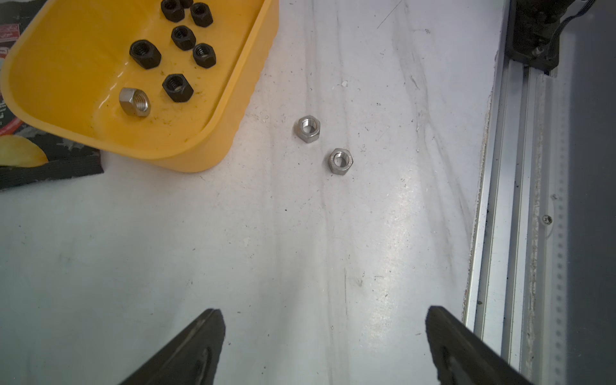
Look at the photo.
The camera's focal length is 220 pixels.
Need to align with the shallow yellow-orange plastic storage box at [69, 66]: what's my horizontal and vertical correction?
left by 21.2 centimeters, then up by 9.5 centimeters
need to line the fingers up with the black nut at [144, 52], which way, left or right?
left
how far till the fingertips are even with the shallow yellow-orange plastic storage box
15.0 centimeters
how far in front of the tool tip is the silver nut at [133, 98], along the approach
15.3 centimeters
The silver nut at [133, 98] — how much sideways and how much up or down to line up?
left by 16.9 centimeters, then up by 7.1 centimeters
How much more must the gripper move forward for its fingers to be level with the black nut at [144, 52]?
20.4 centimeters
